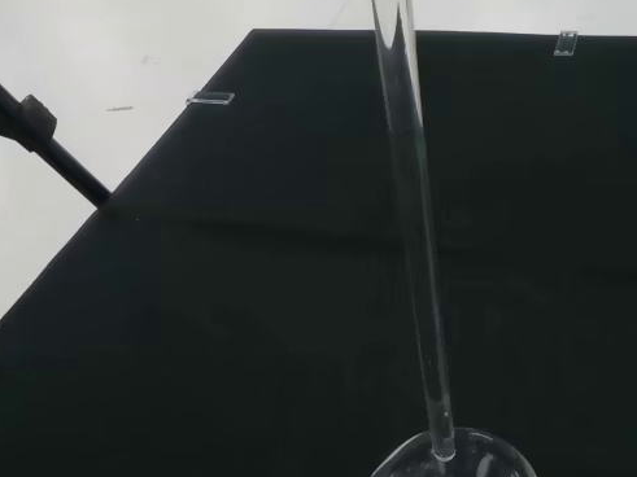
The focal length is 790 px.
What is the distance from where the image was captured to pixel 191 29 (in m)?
2.331

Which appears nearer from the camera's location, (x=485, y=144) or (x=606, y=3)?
(x=485, y=144)

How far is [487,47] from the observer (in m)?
0.788

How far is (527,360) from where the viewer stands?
19.07 inches

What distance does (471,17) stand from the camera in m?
1.865

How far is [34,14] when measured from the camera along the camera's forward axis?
2.522 m

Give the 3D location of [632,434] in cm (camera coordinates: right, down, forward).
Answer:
(17.2, 10.8, 43.5)

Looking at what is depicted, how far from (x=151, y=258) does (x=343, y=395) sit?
210 millimetres

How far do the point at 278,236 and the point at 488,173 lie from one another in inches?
6.93

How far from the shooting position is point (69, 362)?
0.543 meters

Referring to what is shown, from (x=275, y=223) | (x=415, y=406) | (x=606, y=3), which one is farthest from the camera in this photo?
(x=606, y=3)

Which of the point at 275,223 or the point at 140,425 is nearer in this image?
the point at 140,425

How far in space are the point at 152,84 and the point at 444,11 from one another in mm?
824

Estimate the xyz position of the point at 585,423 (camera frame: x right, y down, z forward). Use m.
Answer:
(0.150, 0.104, 0.445)

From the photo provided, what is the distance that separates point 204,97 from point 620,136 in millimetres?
392

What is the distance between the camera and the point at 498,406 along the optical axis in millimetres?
462

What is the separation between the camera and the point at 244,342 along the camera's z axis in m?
0.532

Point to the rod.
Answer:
(411,204)
